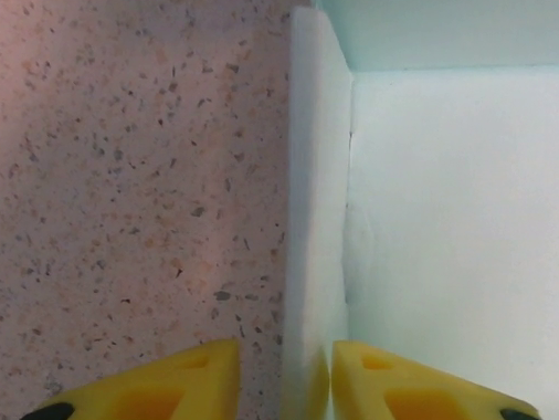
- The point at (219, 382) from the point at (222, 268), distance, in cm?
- 5.9 centimetres
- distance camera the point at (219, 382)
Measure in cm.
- 7.2 centimetres
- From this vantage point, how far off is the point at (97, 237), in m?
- 0.143 metres
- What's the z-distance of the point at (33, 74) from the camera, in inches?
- 6.0 inches
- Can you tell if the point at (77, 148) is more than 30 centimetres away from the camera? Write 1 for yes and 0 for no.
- 0
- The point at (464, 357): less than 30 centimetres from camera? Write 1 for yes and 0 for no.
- 1
